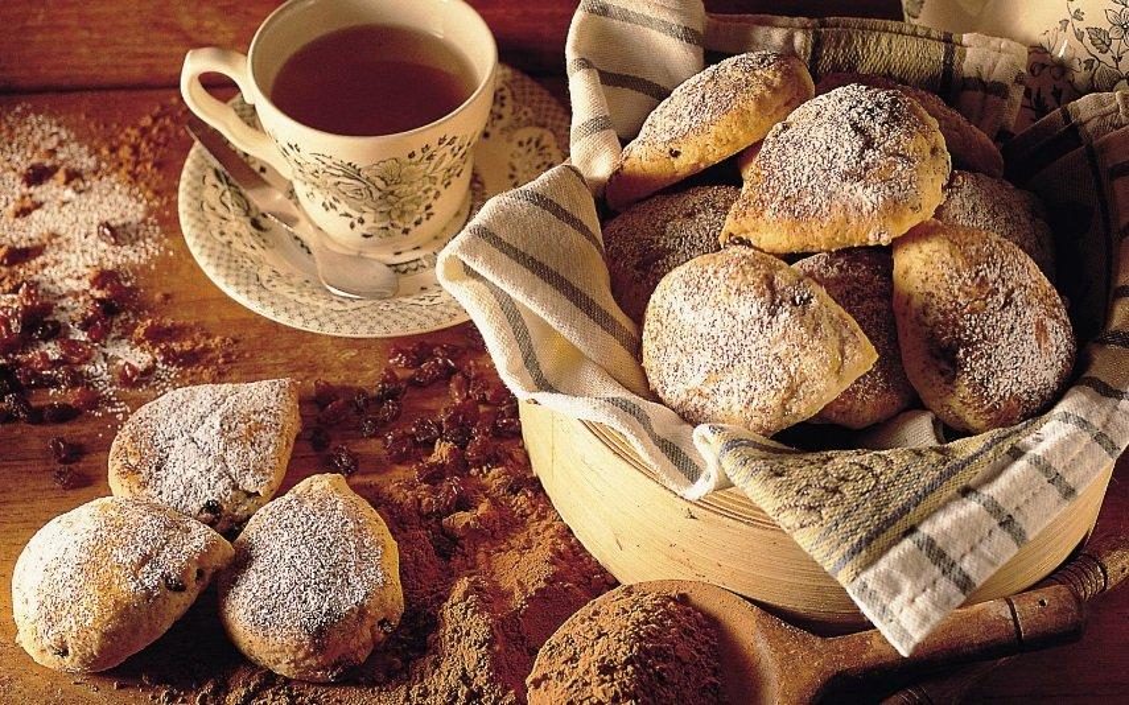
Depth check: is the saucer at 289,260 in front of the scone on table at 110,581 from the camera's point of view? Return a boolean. False
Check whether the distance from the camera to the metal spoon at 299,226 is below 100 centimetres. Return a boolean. True
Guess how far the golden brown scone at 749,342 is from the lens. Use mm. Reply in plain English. In camera coordinates, the golden brown scone at 749,342 has a depth of 577 millimetres.
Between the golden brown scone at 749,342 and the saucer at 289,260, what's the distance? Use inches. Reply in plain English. From the golden brown scone at 749,342 to the saucer at 289,260 it is 9.5 inches.
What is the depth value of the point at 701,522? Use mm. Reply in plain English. In this image, the depth of the point at 701,522 is roughly 600 millimetres.
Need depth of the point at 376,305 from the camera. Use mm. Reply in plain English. The point at 376,305 lies at roughly 722 millimetres from the camera.
